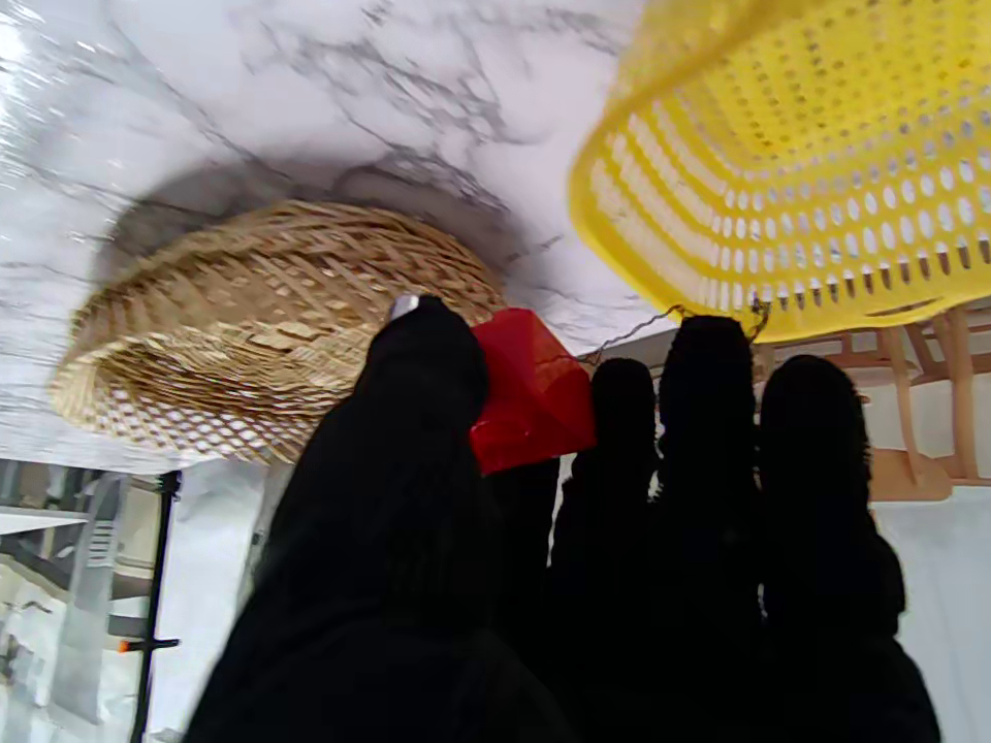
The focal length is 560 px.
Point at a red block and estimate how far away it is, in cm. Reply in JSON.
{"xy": [532, 426], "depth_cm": 11.9}
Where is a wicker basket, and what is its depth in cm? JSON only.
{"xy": [156, 385], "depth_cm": 38.7}
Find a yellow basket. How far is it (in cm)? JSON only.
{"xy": [862, 161], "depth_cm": 22.6}
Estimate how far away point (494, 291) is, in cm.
28.8
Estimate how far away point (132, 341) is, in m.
0.229
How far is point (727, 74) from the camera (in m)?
0.193
